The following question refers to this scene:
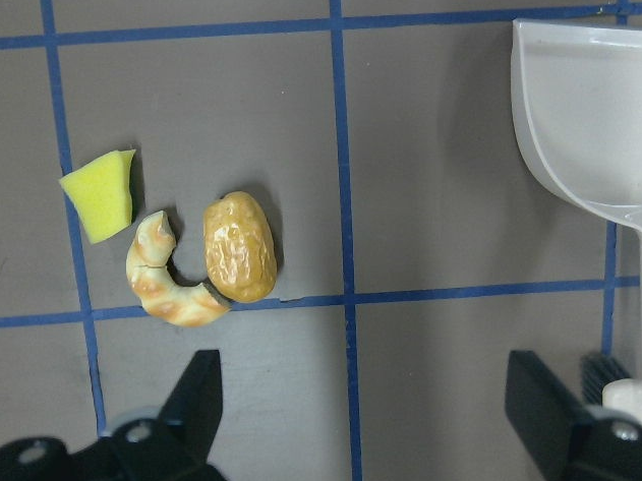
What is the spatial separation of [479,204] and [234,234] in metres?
0.220

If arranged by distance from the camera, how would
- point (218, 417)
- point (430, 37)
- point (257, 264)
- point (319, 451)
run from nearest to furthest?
point (218, 417) → point (257, 264) → point (430, 37) → point (319, 451)

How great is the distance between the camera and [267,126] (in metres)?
0.416

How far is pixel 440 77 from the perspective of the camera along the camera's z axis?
0.412m

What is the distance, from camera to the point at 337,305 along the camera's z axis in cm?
43.2

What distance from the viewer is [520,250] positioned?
1.405 feet

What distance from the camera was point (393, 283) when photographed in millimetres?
430

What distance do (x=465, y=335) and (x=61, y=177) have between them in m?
0.392

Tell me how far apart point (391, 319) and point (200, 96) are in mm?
263

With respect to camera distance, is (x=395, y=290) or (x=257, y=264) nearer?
(x=257, y=264)

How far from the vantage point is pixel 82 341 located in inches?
17.07

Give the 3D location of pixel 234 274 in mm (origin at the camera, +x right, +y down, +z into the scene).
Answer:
(-69, 27, 377)

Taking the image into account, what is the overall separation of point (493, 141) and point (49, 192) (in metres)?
0.399

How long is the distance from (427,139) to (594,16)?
0.587 ft

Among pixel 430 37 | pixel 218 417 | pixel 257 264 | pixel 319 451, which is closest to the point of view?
pixel 218 417

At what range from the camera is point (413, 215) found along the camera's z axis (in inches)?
16.71

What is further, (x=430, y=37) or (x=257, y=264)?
(x=430, y=37)

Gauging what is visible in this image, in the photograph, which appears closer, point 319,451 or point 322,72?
point 322,72

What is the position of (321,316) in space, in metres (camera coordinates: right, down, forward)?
(0.000, 0.070, 0.433)

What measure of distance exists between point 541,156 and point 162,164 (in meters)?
0.318

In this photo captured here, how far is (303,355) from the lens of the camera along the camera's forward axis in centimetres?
43.6

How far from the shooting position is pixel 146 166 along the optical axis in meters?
0.419

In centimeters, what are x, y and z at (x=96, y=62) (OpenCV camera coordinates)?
(-19.5, -15.4, 40.9)
